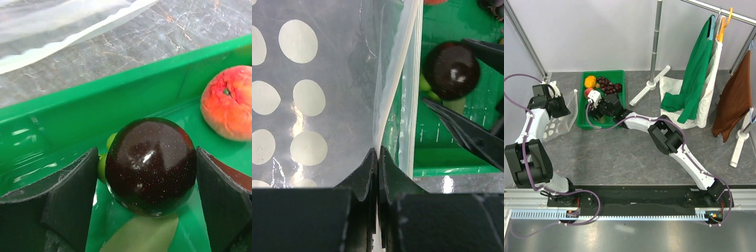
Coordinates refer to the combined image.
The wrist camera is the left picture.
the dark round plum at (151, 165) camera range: 12.0cm
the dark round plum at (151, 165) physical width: 5.9cm
